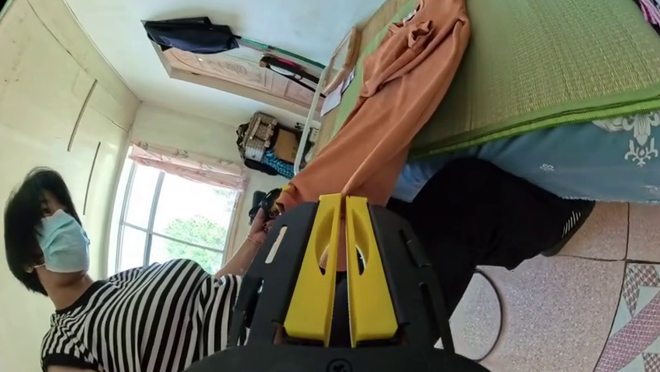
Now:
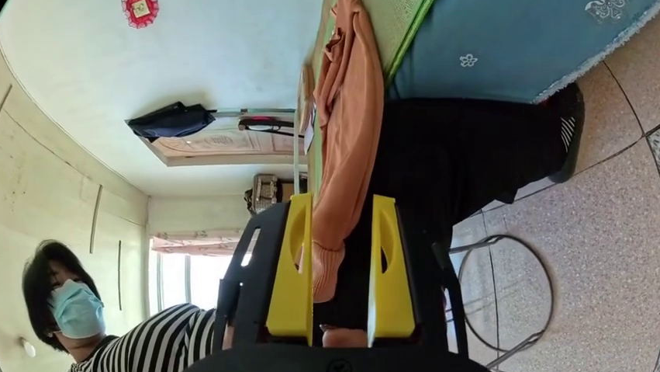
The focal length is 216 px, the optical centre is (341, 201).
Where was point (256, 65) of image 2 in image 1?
[305, 9]
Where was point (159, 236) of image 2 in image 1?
[139, 145]
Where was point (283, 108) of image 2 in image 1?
[312, 60]
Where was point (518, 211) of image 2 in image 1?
hidden
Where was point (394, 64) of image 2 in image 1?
[492, 134]
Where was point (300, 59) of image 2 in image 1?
[352, 21]
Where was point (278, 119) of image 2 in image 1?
[303, 69]
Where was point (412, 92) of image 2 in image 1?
[490, 158]
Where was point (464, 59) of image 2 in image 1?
[545, 166]
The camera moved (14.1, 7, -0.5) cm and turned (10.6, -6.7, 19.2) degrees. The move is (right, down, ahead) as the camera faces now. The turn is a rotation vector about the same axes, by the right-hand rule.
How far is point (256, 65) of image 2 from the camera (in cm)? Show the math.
In image 1: (305, 9)
Lens distortion: too large to triangulate
Depth by eye ≈ 118.7 cm
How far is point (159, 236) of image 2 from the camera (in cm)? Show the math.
In image 1: (139, 145)
Lens distortion: too large to triangulate
Depth by eye ≈ 266.4 cm
